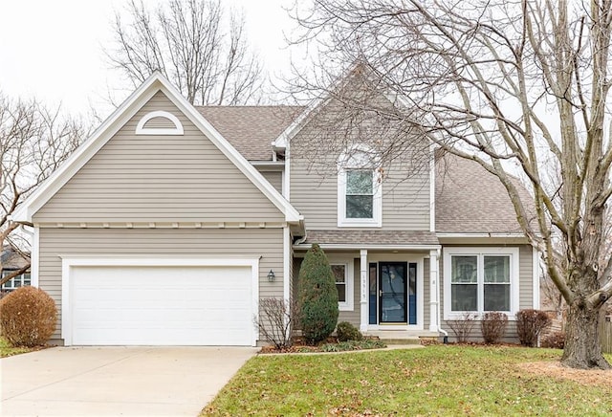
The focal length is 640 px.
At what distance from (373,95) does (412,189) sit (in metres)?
7.00

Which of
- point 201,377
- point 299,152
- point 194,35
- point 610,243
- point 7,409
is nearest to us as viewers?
point 7,409

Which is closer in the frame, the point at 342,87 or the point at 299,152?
the point at 342,87

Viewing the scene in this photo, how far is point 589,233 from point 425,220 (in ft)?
20.2

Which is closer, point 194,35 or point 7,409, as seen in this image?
point 7,409

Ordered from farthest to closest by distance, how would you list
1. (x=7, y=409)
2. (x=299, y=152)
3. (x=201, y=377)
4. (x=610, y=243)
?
(x=610, y=243) → (x=299, y=152) → (x=201, y=377) → (x=7, y=409)

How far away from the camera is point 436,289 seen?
16594 millimetres

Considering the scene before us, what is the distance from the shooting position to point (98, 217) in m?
14.7

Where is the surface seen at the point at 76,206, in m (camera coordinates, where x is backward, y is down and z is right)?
(-14.70, -0.05, -5.25)

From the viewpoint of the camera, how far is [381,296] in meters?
17.8

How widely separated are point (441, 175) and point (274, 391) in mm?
12374

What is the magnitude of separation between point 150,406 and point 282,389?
6.19ft

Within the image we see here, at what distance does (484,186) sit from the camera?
19.4m

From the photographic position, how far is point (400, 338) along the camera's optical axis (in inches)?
627

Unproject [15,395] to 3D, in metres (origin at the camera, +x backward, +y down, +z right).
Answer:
(-8.45, 2.46, -3.82)

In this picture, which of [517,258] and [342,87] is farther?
[517,258]

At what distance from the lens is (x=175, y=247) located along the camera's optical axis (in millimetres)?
14820

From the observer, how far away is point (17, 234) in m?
27.4

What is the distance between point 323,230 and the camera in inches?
673

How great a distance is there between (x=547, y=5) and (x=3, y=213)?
24128mm

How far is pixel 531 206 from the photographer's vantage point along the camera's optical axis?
59.9ft

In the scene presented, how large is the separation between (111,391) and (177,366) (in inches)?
103

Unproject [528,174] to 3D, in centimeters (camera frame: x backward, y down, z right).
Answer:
(-1081, -57, 375)
